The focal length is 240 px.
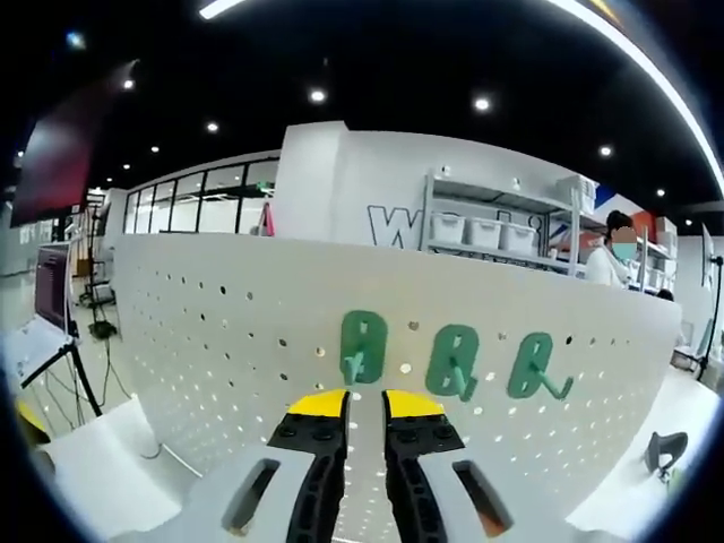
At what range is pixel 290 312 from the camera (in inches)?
5.43

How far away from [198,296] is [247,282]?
0.056 meters

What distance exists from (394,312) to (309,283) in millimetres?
50

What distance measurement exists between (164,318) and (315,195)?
236.9cm

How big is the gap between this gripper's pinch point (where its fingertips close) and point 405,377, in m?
0.012

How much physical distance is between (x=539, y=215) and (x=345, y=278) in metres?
2.957

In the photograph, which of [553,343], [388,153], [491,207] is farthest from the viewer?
[388,153]

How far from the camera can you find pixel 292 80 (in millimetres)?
1927

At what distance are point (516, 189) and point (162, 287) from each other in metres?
2.314

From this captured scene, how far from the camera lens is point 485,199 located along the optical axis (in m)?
2.128

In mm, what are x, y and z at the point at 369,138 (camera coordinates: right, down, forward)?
(43, -1659, 2454)

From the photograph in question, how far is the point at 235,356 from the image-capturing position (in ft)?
0.500

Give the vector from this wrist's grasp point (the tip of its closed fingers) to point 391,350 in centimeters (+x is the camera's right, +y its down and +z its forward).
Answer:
(0.3, -1.7, 0.1)

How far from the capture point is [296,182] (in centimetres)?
235.6

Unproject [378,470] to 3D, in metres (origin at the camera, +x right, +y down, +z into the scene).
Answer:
(0.010, 0.146, 0.142)

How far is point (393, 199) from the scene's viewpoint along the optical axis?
247.0 centimetres

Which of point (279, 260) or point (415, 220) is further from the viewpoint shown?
point (415, 220)

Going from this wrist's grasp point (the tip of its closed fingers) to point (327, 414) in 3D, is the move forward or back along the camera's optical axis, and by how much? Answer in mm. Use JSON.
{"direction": "back", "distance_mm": 43}

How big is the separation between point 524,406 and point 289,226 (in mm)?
2557

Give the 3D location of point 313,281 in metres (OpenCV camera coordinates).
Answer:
(-0.029, 0.000, 0.132)

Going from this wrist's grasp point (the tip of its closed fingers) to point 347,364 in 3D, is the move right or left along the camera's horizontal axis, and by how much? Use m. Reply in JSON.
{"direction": "left", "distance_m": 0.021}

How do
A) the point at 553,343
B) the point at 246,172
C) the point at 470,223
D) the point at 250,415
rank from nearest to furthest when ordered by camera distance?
the point at 553,343
the point at 250,415
the point at 470,223
the point at 246,172

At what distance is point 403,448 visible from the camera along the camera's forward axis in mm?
67

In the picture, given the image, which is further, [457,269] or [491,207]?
[491,207]

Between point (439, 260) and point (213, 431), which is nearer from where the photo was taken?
point (439, 260)

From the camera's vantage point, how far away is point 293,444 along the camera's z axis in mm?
66

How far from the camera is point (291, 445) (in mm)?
65
